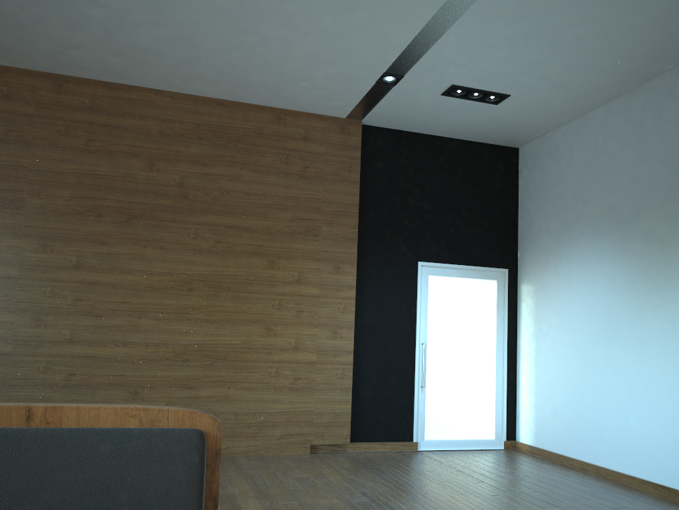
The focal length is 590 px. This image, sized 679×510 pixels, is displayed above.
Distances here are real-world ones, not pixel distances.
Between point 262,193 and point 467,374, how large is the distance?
3.17 m

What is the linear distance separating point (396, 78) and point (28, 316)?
13.6ft

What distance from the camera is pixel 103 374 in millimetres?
5696

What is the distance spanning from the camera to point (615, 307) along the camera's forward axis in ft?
18.6

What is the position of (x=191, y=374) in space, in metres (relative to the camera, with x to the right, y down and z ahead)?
(-1.50, 0.93, 5.93)

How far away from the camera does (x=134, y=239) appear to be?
19.3 ft

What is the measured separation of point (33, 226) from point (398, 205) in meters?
3.85

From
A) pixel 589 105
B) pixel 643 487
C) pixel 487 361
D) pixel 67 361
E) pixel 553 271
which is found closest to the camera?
pixel 643 487

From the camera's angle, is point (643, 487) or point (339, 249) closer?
point (643, 487)

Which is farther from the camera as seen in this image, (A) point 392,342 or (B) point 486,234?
(B) point 486,234

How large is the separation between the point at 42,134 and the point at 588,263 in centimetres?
561

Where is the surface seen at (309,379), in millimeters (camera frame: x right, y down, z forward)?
(-316, 1040, 6286)

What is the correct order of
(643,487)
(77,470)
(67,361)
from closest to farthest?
(77,470) → (643,487) → (67,361)

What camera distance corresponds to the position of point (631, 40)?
15.6 feet

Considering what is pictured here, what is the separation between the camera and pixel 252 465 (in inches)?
219

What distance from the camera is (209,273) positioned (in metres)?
6.07

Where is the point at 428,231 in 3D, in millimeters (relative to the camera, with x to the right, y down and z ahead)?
(1048, -600, 6951)

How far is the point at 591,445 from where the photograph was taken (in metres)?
5.85

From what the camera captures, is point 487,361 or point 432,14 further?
point 487,361

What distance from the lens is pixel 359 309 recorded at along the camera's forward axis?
662 centimetres

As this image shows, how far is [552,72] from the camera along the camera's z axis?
17.6 ft

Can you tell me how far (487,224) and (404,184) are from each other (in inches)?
46.1

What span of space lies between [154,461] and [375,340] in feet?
19.8
